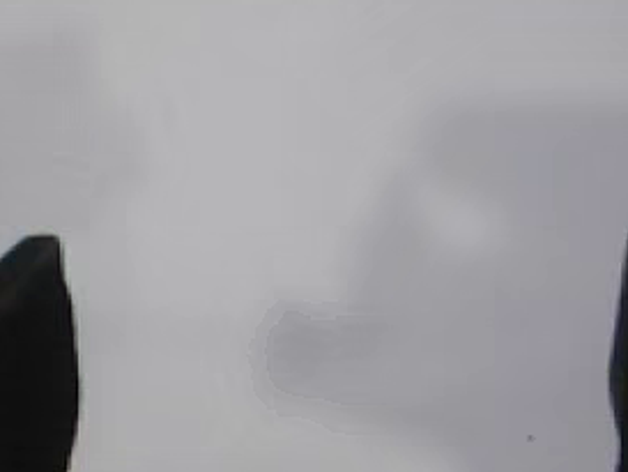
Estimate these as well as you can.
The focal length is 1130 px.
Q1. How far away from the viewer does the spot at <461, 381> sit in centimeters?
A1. 36.8

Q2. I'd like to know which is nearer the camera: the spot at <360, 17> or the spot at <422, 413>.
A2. spot at <422, 413>

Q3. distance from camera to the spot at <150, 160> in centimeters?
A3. 39.5

